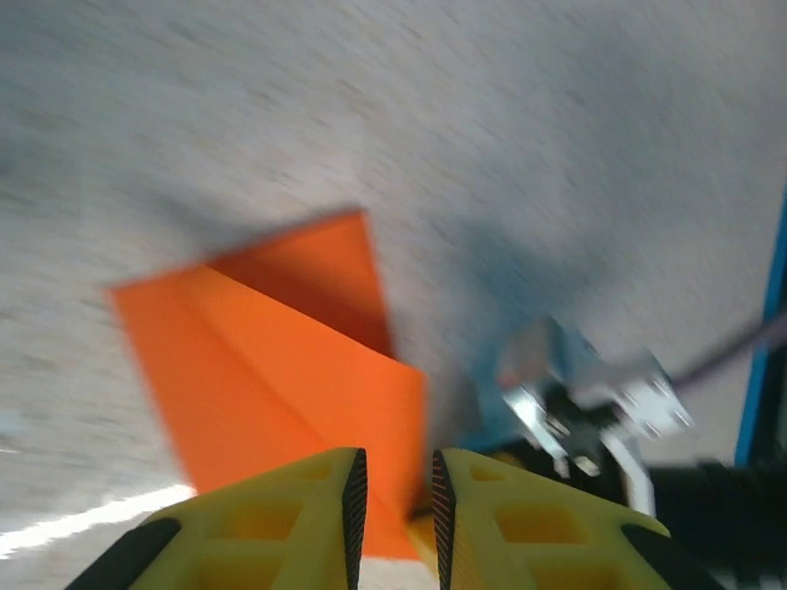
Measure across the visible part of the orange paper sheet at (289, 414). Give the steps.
Actual size ≈ 10.0 cm
Edges: (178, 455), (412, 369)
Apparent size = √((412 − 178)² + (455 − 369)²) = 249 px
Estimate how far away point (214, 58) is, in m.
0.147
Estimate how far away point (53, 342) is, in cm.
13.4
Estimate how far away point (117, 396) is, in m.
0.146
